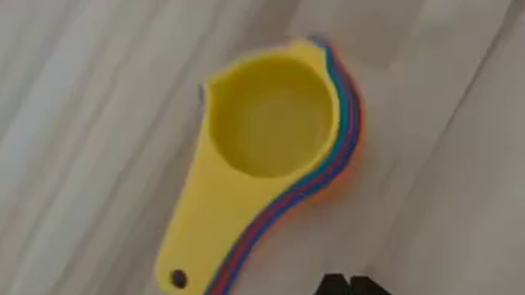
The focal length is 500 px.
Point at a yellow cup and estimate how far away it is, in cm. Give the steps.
Pixel: (281, 123)
Edge pixels: (156, 259), (337, 57)
Apparent span = √((337 - 156)² + (259 - 57)²) = 271 px
True span ≈ 13.2 cm
Depth = focal length · true span / apparent span = 500 · 13.2 / 271 = 24.4 cm
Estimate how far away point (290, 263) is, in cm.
29.5
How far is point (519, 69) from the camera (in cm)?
28.6
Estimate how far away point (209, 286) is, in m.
0.242
